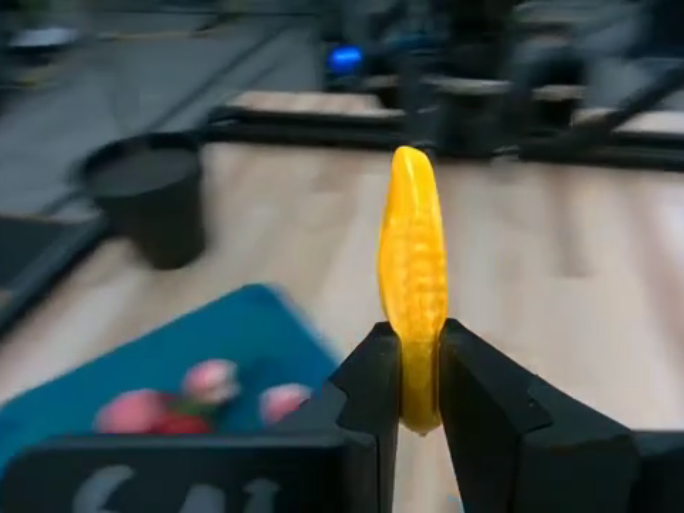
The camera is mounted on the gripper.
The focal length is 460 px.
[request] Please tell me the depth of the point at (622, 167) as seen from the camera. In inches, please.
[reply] 22.8 inches.
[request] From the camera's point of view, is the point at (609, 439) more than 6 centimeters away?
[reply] No.
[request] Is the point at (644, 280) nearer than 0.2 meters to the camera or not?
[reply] No.
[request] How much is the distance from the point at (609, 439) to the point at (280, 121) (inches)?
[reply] 28.0 inches.
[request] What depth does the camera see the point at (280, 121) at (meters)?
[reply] 0.705 meters.
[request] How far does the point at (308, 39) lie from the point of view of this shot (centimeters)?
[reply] 418.9 centimeters.
